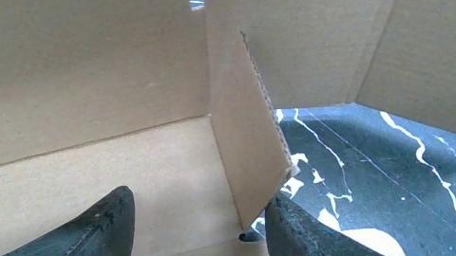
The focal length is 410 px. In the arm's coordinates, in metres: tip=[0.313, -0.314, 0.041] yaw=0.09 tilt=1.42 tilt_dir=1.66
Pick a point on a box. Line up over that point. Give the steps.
Box: pixel (28, 82)
Going straight down, the gripper lands at: (199, 220)
Offset right in the image ≈ -0.061 m
Offset up in the image ≈ 0.037 m
Image right, in the arm's axes = (cos(yaw), sin(yaw)) = (cos(0.09), sin(0.09)) = (0.996, 0.090)
Image up, in the arm's axes = (-sin(yaw), cos(yaw)) = (-0.090, 0.996)
Move = offset right × image right + offset up × image up = -0.061 × (0.996, 0.090) + 0.037 × (-0.090, 0.996) = (-0.064, 0.031) m
Target = tip + move = (0.313, -0.314) + (-0.064, 0.031) = (0.249, -0.283) m
Distance to move = √((-0.064)² + 0.031²) = 0.071 m
Already lined up (within 0.02 m)? 0.071 ≥ 0.02, so no
